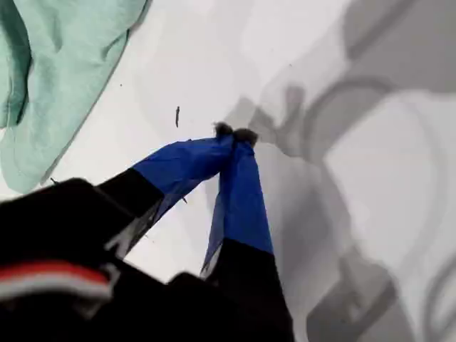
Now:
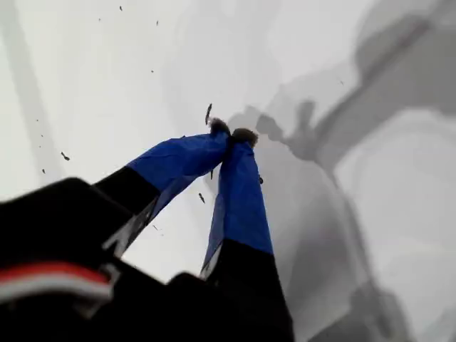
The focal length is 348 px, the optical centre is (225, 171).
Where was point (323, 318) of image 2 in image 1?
[313, 296]
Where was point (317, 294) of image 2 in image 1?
[303, 272]
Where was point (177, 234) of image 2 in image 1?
[168, 238]
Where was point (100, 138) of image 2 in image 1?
[85, 157]
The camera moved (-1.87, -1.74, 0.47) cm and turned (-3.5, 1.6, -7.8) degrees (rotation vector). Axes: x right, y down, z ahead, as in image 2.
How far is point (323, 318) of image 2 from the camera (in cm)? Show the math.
Same point in image 1: (313, 296)
Lens distortion: small
Without the rotation = (313, 296) rotated by (3.5, -1.6, 7.8) degrees = (285, 282)
Parallax in x = 285 - 323 = -38 px
Pixels from centre = 285 - 225 = 60 px
Depth = (focal length * move right - pixels from centre * move ahead) / parallax = (348 * (-1.87) - 60 * 0.47) / (-38) = (-650.76 - 28.2) / (-38) = -678.96 / (-38) = 17.9 cm
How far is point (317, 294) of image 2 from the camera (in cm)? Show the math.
Same point in image 1: (303, 272)
Lens distortion: small
Without the rotation = (303, 272) rotated by (3.5, -1.6, 7.8) degrees = (279, 258)
Parallax in x = 279 - 317 = -38 px
Pixels from centre = 279 - 225 = 54 px
Depth = (focal length * move right - pixels from centre * move ahead) / parallax = (348 * (-1.87) - 54 * 0.47) / (-38) = (-650.76 - 25.38) / (-38) = -676.14 / (-38) = 17.8 cm
